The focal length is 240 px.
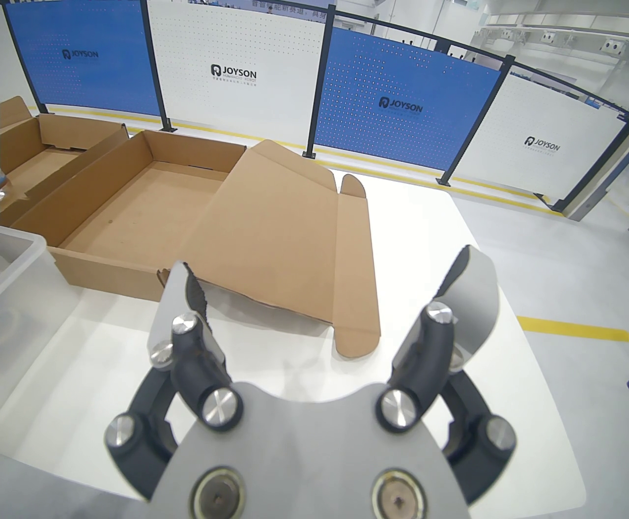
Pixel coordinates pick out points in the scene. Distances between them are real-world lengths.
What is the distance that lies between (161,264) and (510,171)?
311.6cm

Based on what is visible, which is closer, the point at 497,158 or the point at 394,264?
the point at 394,264

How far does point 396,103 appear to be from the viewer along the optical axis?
2.056m

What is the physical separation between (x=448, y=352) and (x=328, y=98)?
8.049 feet

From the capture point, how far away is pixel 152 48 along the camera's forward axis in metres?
1.880

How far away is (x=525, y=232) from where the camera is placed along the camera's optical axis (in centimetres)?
202.5

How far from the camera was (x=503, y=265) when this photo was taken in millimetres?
1664

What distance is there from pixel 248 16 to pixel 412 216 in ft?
7.312

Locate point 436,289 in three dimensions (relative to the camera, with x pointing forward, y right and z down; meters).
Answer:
(0.373, 0.196, 0.064)

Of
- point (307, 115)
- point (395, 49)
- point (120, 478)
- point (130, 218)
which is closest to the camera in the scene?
point (120, 478)

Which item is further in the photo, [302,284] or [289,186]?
[289,186]

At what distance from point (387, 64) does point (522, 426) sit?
2371 millimetres

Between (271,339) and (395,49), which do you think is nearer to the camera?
(271,339)

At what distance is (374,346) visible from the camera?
282 millimetres

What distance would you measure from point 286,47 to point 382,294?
229.3cm

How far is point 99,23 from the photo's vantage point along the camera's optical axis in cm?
172.4

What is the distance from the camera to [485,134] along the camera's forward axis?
211.8 cm

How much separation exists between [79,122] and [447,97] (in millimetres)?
2468

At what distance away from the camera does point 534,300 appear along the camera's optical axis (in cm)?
147.6

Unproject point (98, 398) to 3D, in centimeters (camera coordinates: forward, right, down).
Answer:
(21.0, -21.1, 14.5)

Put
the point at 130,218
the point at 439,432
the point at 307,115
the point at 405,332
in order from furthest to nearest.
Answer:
1. the point at 307,115
2. the point at 130,218
3. the point at 405,332
4. the point at 439,432

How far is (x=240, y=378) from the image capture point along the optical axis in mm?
247

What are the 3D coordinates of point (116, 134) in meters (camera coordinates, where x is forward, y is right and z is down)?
(0.436, -0.387, -0.224)
